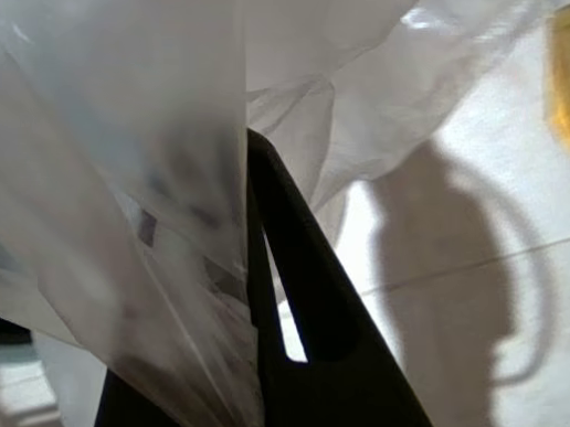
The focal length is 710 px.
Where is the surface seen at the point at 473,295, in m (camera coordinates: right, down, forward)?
(0.194, 0.085, 0.805)

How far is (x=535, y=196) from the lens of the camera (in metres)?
0.770

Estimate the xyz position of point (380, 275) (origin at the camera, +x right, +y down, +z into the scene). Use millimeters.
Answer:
(97, 65, 796)

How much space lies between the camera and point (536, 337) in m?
0.820

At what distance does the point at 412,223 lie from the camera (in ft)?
2.557

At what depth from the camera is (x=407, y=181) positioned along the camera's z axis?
0.762m

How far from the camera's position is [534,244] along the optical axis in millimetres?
788

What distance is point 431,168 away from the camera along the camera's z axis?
0.760 meters

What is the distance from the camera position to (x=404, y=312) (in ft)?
2.659

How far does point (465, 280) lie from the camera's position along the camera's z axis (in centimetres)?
80.0

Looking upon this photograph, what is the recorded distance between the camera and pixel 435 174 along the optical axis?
763 mm
